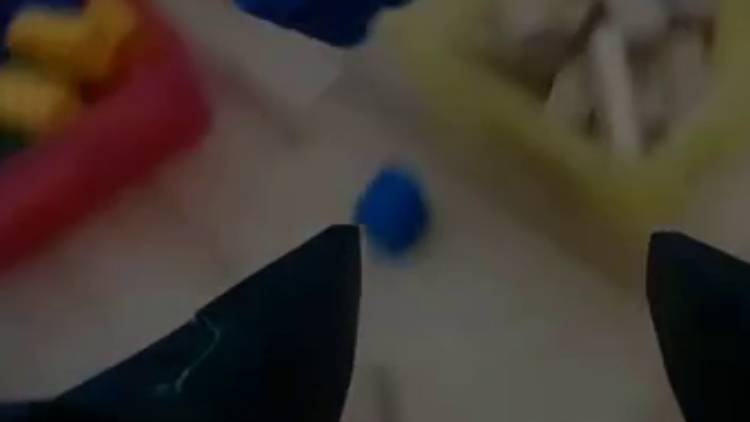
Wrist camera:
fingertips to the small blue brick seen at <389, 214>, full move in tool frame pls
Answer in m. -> 0.037 left, then 0.105 down, then 0.217 forward
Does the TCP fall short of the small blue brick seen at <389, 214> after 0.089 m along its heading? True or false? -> True
